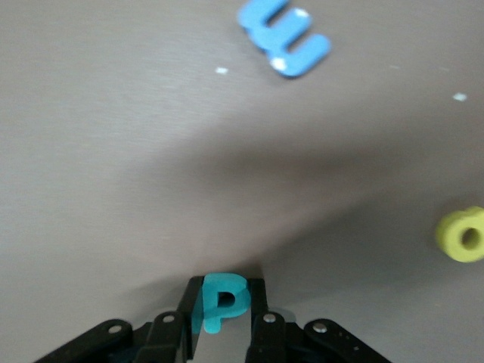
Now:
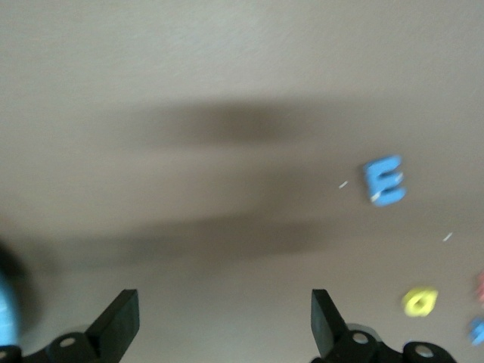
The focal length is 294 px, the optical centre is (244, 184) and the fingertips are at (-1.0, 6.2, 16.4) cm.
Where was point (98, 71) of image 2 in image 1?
out of view
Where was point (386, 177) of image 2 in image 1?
[280, 19]
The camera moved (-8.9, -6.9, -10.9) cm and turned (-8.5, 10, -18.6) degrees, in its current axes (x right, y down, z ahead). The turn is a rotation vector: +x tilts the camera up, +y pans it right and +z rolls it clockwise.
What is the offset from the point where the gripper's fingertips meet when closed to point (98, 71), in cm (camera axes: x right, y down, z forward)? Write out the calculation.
In image 1: out of view, so can't triangulate
Estimated depth ~ 19.6 cm
Right of the camera = (x - centre x) * depth / focal length = (98 - 244) * 19.6 / 294 = -9.7 cm
Down from the camera = (y - centre y) * depth / focal length = (71 - 184) * 19.6 / 294 = -7.5 cm
From the fingertips = (right, down, depth) - fingertips = (-9.7, -7.5, 19.6) - (-1.0, 6.2, 16.4) = (-8.7, -13.7, 3.2) cm
Would closing now pinch that exact spot? no
